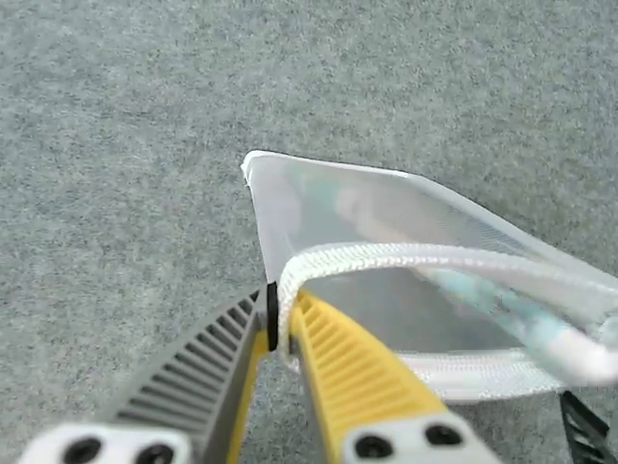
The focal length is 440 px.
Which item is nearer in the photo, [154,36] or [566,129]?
[154,36]

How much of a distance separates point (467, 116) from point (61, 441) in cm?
34.2

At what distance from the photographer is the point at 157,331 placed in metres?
0.284

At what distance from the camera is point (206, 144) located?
30.9cm

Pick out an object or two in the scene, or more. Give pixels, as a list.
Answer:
- pouch (386, 281)

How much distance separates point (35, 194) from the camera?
0.946 feet

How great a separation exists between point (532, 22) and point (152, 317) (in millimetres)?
376

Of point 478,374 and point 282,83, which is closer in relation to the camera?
point 478,374

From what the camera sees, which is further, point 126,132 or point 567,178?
point 567,178

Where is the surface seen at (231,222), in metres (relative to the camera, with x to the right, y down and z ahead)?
(-0.046, -0.003, 0.302)

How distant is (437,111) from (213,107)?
170mm

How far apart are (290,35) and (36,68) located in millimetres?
180

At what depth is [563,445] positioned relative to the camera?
30.8 centimetres

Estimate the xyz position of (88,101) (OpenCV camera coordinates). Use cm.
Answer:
(-14.5, -8.7, 30.3)

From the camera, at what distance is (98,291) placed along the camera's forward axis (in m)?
0.284

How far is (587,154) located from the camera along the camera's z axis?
1.147 ft

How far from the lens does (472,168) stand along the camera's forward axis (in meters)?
0.334

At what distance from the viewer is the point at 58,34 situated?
1.011ft
